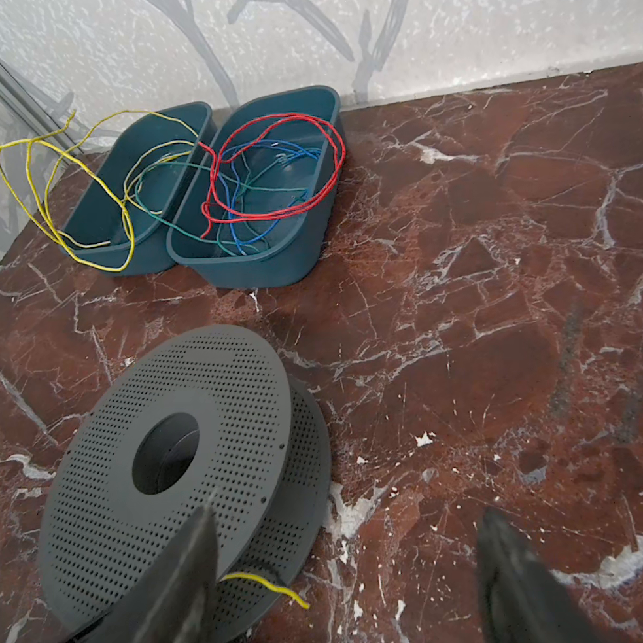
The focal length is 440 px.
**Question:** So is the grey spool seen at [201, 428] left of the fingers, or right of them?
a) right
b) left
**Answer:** b

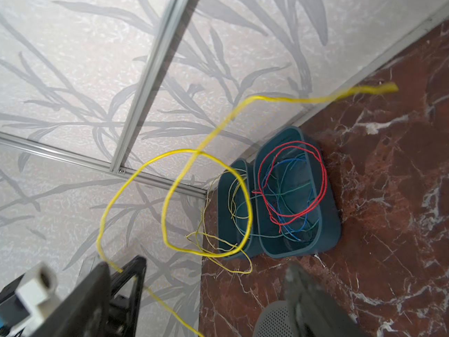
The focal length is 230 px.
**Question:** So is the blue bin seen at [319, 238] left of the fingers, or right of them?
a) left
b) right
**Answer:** b

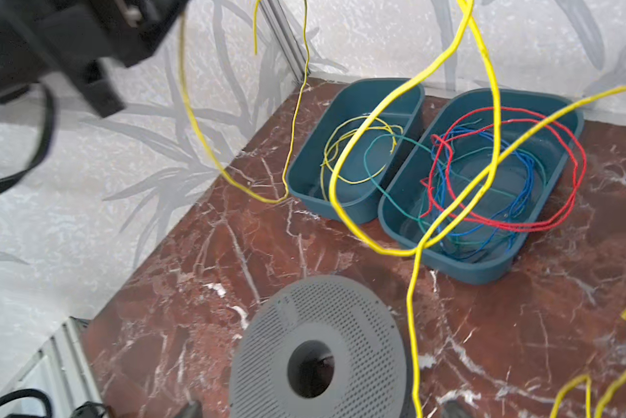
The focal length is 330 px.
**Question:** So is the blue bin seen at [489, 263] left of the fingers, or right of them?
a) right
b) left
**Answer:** a

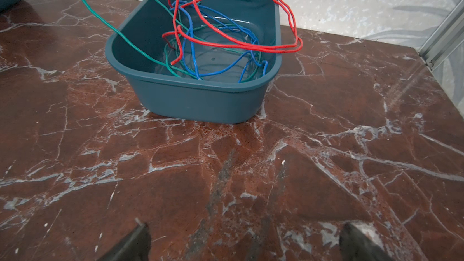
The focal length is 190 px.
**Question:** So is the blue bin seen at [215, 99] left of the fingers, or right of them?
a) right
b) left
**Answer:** b

